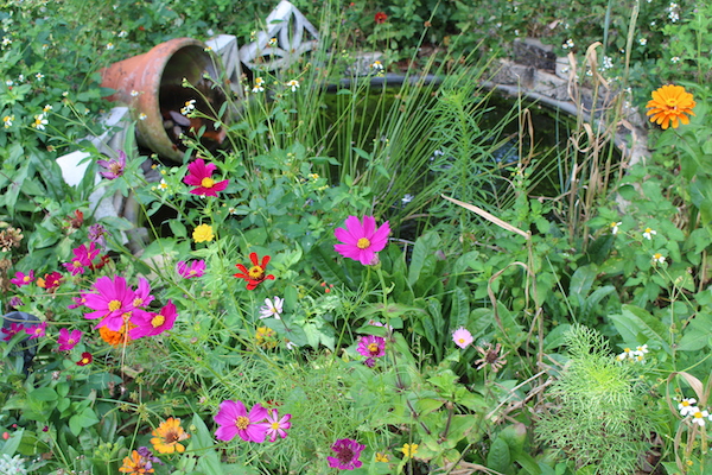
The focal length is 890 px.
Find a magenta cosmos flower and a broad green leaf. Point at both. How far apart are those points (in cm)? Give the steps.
Magenta cosmos flower: pixel (241, 422), depth ≈ 116.7 cm
Broad green leaf: pixel (640, 327), depth ≈ 143.7 cm
Gap in the image plane ≈ 61.9 cm
Depth gap = 143.7 − 116.7 = 27.0 cm
Straight-line distance = √(gap in the image plane² + depth gap²) = √(61.9² + 27.0²) = 67.5 cm
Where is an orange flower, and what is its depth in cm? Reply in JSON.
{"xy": [671, 106], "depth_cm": 143.6}
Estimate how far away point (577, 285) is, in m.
1.627
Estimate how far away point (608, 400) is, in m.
1.205
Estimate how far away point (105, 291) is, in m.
1.131
